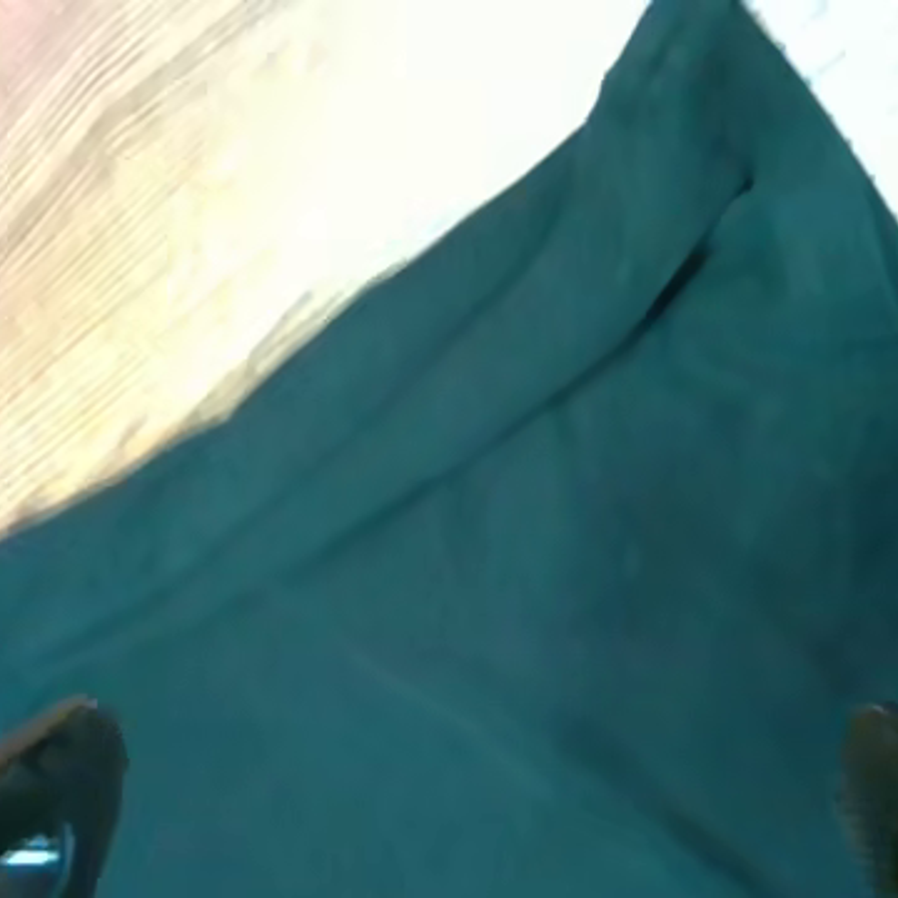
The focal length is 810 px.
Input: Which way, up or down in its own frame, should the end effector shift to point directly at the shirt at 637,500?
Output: down
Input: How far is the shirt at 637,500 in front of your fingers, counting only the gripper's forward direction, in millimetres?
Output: 135
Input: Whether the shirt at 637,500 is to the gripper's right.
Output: yes
